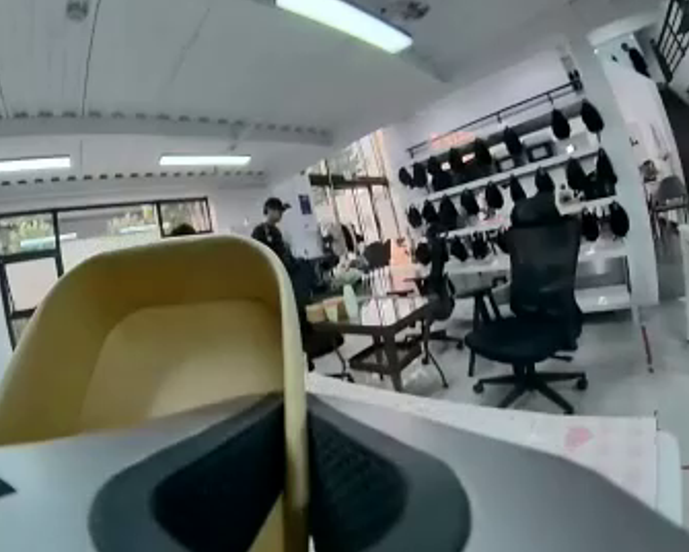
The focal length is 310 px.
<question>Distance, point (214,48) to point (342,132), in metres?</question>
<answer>About 2.931 m apart.</answer>
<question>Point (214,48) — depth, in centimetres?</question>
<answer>It's 210.6 cm away.</answer>
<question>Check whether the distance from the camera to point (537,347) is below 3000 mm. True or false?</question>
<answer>true</answer>
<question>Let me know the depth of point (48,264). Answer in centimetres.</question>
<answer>Roughly 360.6 cm.</answer>
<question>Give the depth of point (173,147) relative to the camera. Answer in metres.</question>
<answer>Approximately 3.834 m.</answer>
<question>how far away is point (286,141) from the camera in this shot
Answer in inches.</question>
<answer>Roughly 171.2 in from the viewpoint.</answer>
